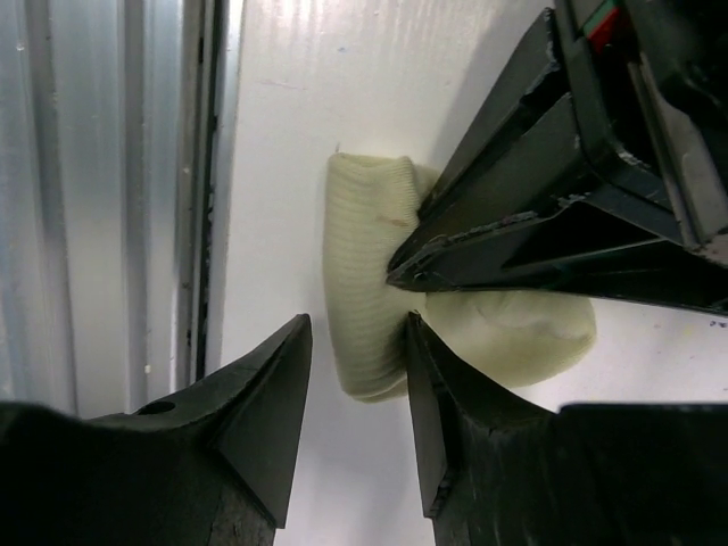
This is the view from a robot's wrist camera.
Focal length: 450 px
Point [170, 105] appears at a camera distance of 140 millimeters.
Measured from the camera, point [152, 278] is 160 millimeters away.
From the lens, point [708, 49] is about 65 millimeters away.
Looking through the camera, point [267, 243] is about 156 millimeters away.
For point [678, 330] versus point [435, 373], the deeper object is point [678, 330].
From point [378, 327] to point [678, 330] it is 113 millimeters.
